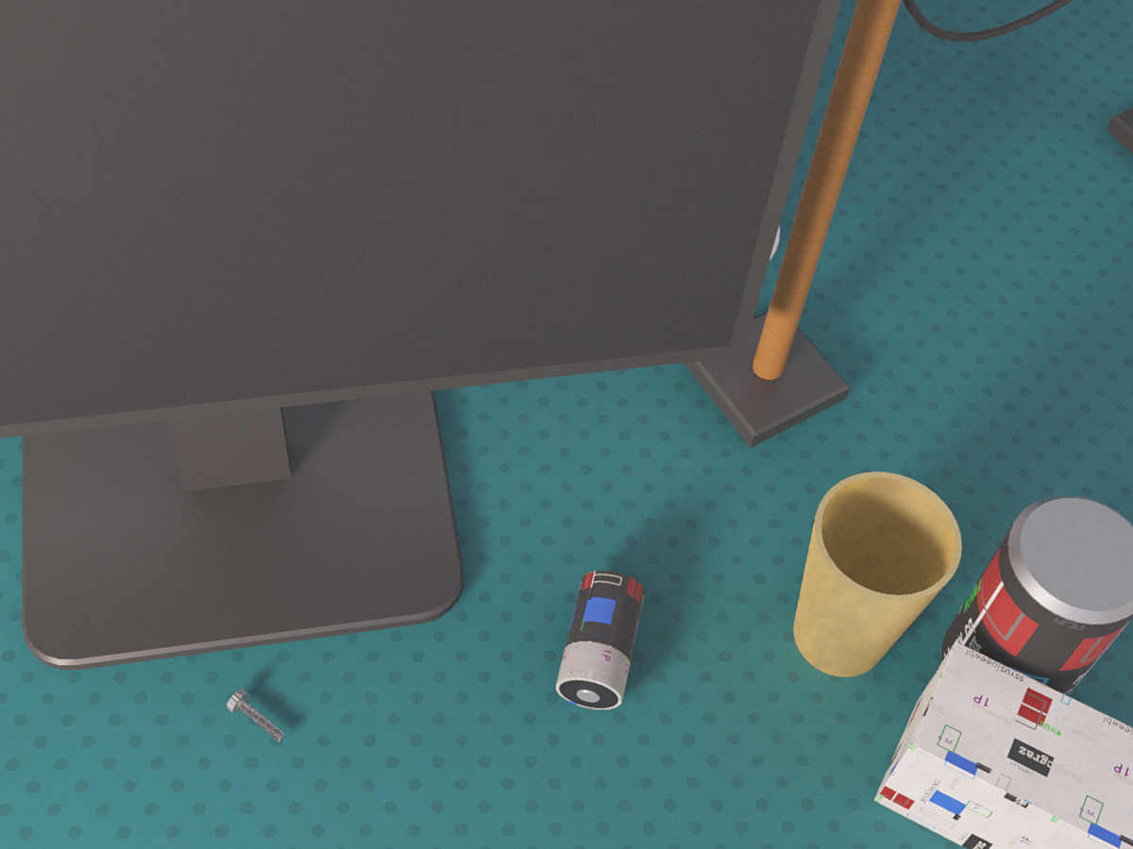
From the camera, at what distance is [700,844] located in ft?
2.422

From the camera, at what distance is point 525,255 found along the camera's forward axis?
68.6 cm

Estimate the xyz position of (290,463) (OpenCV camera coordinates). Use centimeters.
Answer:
(-14.7, 2.1, 82.7)

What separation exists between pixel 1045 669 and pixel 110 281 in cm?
45.5

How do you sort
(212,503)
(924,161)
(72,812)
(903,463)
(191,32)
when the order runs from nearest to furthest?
(191,32)
(72,812)
(212,503)
(903,463)
(924,161)

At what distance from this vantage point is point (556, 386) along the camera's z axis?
34.61 inches

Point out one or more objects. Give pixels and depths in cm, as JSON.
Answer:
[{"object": "monitor", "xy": [346, 268], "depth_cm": 67.2}, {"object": "cup", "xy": [878, 555], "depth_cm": 78.0}]

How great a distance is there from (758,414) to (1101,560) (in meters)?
0.220

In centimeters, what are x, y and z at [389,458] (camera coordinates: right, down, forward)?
(-9.5, 1.8, 83.3)

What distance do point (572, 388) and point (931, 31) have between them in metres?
0.289

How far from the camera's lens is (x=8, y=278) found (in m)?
0.638

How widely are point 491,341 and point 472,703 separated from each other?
0.181 metres

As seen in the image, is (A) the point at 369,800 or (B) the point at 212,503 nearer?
(A) the point at 369,800

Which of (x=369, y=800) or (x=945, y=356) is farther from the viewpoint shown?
(x=945, y=356)

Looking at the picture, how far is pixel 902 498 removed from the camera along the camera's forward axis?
2.439ft

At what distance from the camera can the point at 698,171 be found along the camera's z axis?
66.1 centimetres

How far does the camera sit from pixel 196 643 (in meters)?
0.767

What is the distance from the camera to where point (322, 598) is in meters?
0.785
